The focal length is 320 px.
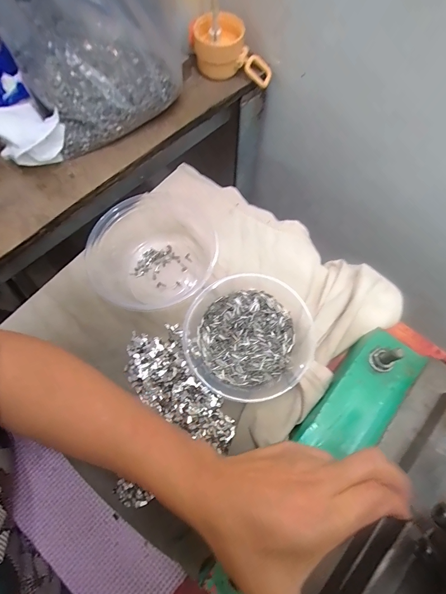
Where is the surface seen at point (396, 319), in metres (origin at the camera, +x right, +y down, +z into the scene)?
(0.191, 0.024, 0.348)

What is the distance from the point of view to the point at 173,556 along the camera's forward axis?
272 mm

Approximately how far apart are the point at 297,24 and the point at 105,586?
0.617 metres

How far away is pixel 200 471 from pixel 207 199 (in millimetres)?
303

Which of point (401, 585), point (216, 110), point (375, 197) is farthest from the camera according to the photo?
point (375, 197)

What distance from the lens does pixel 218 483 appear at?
0.204 meters

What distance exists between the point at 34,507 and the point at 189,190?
371mm

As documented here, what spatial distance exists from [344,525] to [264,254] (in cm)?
27.4

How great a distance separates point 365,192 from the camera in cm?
50.2

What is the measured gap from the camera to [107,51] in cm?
36.6

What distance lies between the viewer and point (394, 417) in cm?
25.9

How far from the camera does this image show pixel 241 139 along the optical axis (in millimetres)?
532

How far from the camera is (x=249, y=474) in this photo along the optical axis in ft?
0.686

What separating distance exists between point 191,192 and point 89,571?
0.396 meters

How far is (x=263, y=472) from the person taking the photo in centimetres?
21.0

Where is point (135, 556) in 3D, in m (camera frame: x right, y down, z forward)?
(-0.076, 0.227, 0.276)

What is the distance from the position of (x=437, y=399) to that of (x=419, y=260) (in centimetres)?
32.1

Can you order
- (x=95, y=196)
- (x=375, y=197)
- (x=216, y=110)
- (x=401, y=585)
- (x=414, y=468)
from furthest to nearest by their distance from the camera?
(x=375, y=197), (x=216, y=110), (x=95, y=196), (x=414, y=468), (x=401, y=585)

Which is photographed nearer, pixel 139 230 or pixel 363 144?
pixel 139 230

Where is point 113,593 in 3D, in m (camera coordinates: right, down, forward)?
(-0.092, 0.251, 0.268)

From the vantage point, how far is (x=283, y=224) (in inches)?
15.90

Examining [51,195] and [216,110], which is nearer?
[51,195]

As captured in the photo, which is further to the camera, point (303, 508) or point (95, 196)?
point (95, 196)
